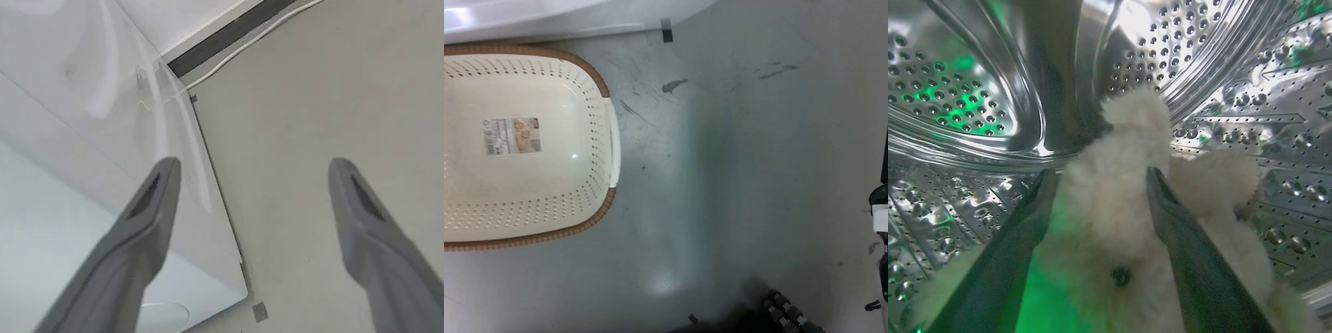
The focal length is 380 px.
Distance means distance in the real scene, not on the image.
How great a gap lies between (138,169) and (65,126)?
0.089 metres

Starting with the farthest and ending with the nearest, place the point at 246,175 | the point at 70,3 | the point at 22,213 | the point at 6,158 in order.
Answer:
the point at 246,175
the point at 70,3
the point at 22,213
the point at 6,158

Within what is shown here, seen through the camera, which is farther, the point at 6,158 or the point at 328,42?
the point at 328,42

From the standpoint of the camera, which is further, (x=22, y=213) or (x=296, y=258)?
(x=296, y=258)

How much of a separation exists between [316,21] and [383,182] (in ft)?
1.275

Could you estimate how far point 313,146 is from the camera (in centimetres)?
57.4

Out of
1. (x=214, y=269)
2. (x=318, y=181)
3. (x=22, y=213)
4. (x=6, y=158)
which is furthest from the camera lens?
(x=318, y=181)

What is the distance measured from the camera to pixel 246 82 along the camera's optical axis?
28.55 inches

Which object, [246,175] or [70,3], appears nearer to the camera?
[70,3]

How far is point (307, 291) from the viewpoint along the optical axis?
456mm

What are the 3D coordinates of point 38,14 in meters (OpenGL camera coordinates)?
(-0.176, 0.147, -0.373)

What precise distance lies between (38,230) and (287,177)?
36.4 cm

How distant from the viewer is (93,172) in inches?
11.71

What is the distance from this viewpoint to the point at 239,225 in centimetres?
56.2

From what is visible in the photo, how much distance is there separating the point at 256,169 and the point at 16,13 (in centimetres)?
37.7

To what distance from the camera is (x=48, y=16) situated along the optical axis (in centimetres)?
39.2

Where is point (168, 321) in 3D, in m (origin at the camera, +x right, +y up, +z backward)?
(-0.064, -0.184, -0.445)

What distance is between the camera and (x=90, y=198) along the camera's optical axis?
287mm

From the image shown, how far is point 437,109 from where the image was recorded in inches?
20.03

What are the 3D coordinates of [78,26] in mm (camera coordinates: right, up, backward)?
(-167, 163, -453)

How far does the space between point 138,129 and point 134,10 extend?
394 millimetres

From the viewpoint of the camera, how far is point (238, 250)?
522 mm

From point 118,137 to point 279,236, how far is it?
10.31 inches
